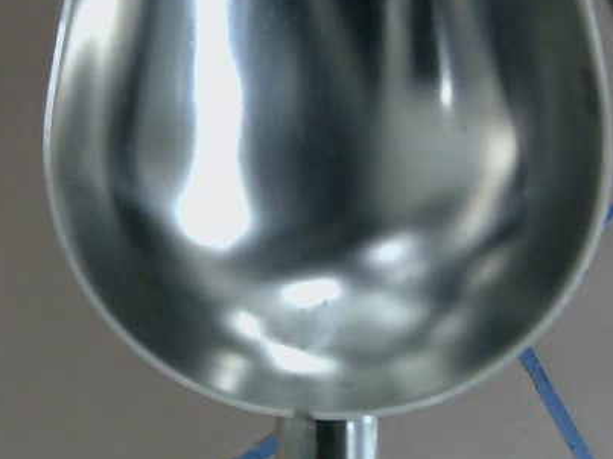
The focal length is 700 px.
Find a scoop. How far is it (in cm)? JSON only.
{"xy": [326, 134], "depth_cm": 15.2}
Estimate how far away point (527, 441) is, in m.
0.42
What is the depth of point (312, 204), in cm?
15.1
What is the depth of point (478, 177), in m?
0.15
